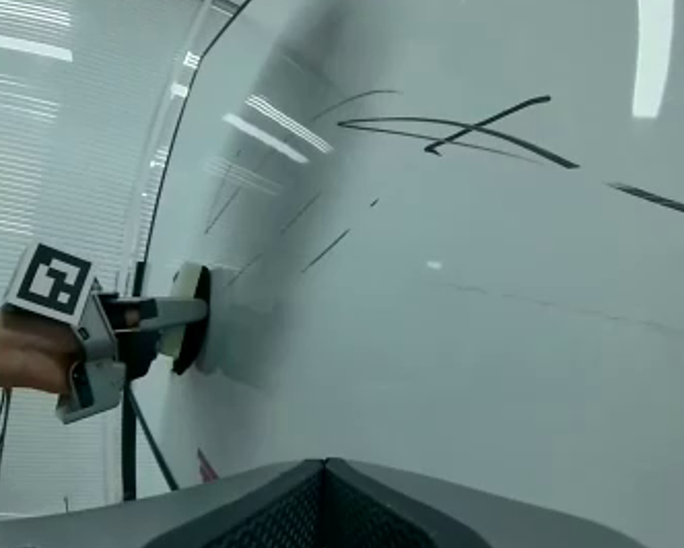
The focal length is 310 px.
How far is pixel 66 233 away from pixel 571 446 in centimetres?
130.3

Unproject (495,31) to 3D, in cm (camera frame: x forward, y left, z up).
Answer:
(14.1, -8.4, 13.5)

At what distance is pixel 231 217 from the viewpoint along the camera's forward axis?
1.102 feet

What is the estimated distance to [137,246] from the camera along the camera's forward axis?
38.81 inches

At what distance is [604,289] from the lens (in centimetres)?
9.4

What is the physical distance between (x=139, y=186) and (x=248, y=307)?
103.0 cm

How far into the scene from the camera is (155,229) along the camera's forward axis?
66.8 centimetres

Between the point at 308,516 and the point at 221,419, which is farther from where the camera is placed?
the point at 221,419

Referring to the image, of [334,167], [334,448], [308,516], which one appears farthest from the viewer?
[334,167]

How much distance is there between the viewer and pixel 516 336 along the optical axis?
115 millimetres

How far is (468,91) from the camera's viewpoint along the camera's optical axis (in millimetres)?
149

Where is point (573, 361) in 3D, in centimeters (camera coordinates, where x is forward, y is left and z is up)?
(9.7, -8.6, -3.1)

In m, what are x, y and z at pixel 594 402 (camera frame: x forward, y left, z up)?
(0.088, -0.091, -0.044)

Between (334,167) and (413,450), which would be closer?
(413,450)

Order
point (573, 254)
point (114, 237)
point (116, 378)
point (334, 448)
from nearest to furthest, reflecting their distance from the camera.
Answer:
point (573, 254) < point (334, 448) < point (116, 378) < point (114, 237)

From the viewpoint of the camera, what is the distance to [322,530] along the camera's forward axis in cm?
8.8

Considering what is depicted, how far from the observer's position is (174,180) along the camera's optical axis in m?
0.613

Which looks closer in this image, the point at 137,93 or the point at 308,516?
the point at 308,516

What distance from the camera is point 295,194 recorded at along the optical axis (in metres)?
0.249

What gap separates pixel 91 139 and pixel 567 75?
4.354 feet

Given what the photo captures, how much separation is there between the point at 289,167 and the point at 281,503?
0.814 feet

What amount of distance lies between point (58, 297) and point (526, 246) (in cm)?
33.5

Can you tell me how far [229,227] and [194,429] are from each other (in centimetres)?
24.7
